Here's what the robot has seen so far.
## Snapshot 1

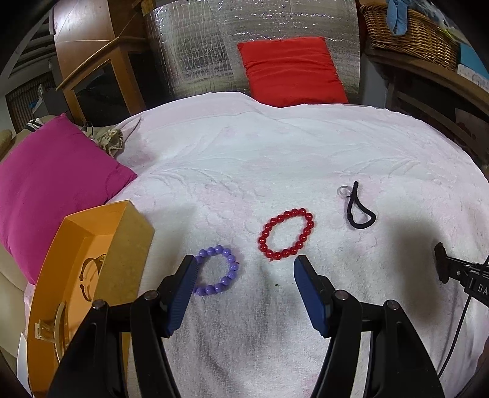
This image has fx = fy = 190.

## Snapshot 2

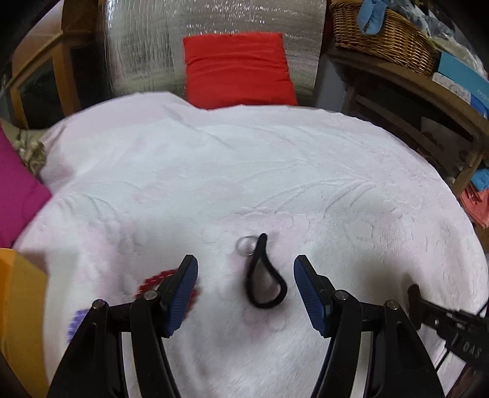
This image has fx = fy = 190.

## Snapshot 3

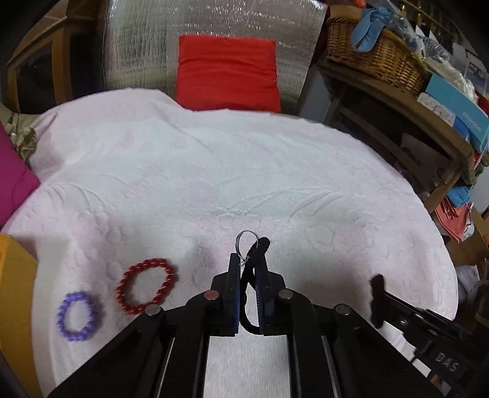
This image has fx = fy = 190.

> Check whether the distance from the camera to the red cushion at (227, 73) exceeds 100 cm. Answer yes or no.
No
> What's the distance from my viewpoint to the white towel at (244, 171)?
Roughly 29.0 cm
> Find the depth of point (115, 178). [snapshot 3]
Roughly 24.5 cm
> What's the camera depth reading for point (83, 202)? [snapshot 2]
Roughly 21.0 cm
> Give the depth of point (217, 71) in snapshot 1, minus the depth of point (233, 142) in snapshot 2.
41.6 cm
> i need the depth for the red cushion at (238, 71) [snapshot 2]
Roughly 52.3 cm
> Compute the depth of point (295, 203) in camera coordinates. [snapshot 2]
Roughly 20.6 cm
